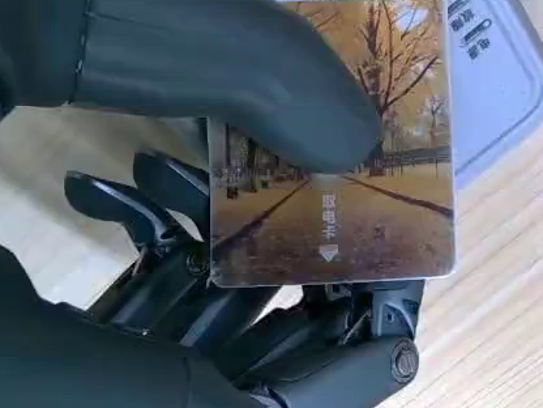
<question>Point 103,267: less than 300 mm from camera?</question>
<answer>yep</answer>
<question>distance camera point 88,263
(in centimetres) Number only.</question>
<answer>19.3</answer>
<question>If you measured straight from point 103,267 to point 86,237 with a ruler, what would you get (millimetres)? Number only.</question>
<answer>11</answer>
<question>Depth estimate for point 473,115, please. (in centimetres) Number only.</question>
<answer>15.6</answer>
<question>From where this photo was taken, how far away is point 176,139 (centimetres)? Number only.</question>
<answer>17.7</answer>
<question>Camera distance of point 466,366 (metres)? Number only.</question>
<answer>0.211</answer>
